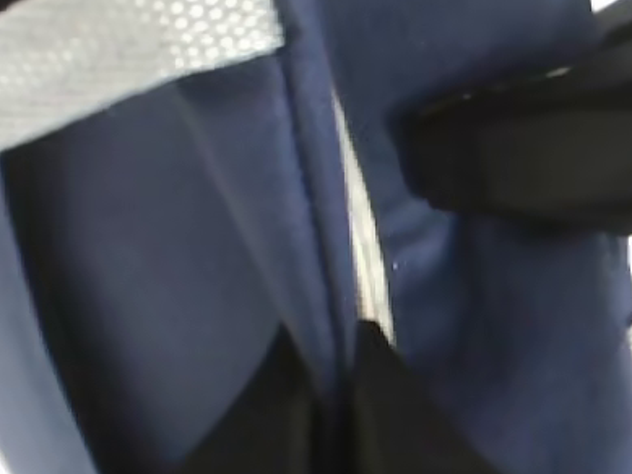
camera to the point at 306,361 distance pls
Maybe 102 mm.
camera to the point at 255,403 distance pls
Maybe 91 mm.
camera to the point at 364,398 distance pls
Maybe 93 mm.
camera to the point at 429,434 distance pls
Maybe 86 mm.
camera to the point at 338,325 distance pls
Maybe 105 mm.
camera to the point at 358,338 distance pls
Maybe 109 mm.
